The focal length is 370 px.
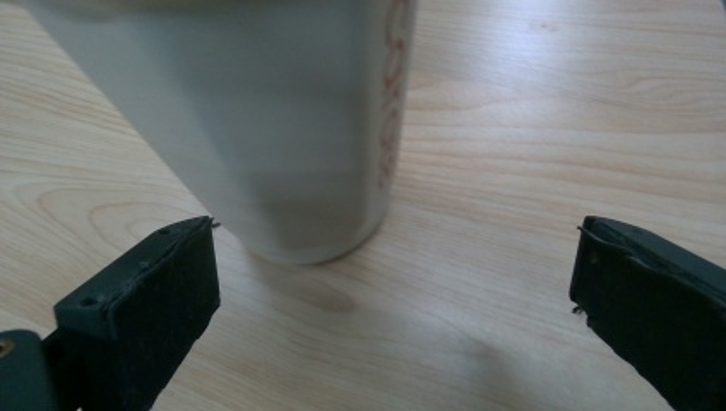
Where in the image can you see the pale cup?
(257, 120)

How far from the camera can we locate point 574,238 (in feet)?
0.517

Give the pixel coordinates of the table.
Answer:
(547, 129)
